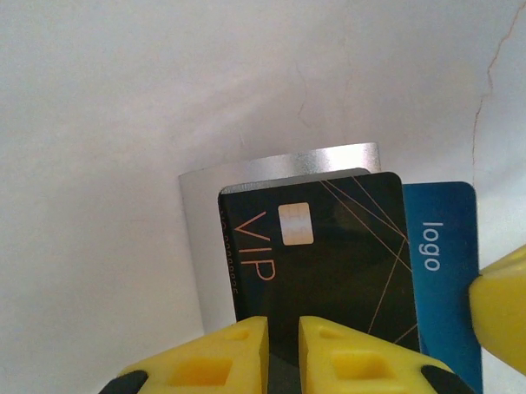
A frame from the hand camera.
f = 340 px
[request] What's the forward offset of the blue card at 440,210 from the fingertips along the tool axis? Spell it out.
[reply] Seven millimetres.
[request] which way to nudge the arm for the blue card at 440,210, left or right
[reply] Right.
[request] Which way, and how far, should the hand shift sideways to be centered on the black VIP card at 318,249? Spell it out.
[reply] Nine millimetres to the right.
